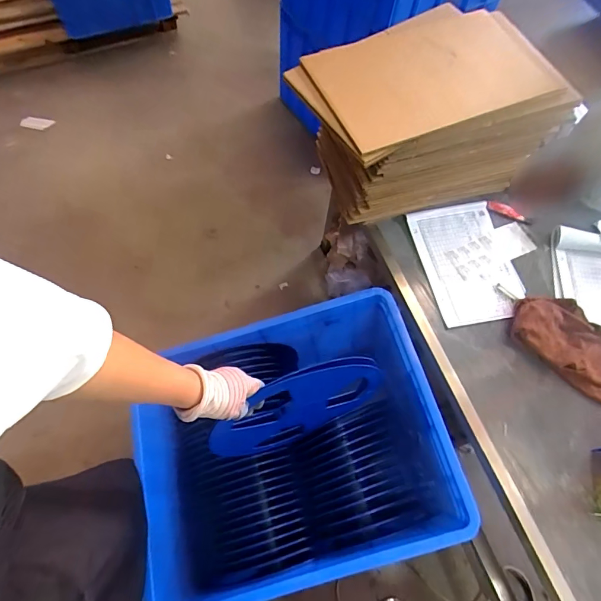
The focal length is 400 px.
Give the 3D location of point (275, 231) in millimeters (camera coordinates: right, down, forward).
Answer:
(-97, -269, 1563)

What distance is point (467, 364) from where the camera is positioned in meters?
0.840

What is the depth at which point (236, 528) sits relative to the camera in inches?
30.72

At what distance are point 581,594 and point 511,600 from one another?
0.447 meters

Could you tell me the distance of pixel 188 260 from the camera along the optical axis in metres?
1.442

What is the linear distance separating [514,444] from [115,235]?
4.707 ft

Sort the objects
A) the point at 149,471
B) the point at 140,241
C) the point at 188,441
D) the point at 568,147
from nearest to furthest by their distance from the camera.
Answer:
1. the point at 149,471
2. the point at 188,441
3. the point at 568,147
4. the point at 140,241

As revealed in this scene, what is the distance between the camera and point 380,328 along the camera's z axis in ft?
3.020

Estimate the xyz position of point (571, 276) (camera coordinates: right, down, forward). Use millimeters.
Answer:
(603, -54, 904)

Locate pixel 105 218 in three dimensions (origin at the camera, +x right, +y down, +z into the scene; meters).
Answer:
(-0.765, -0.323, 1.562)

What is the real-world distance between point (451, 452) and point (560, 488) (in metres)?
0.216

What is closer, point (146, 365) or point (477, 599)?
point (146, 365)

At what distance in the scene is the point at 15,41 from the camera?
5.878ft

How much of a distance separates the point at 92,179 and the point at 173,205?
1.410ft

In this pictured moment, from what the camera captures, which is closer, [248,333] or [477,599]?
[248,333]

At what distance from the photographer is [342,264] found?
4.215 ft

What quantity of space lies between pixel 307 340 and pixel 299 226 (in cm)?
70.0

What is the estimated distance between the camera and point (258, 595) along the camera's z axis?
67.7 centimetres

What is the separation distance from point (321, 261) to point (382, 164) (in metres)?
0.680

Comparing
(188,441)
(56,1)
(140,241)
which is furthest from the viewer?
(56,1)

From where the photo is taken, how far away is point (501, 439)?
0.789 metres

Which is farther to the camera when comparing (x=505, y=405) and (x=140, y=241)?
(x=140, y=241)

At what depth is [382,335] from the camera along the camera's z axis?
92.9 centimetres
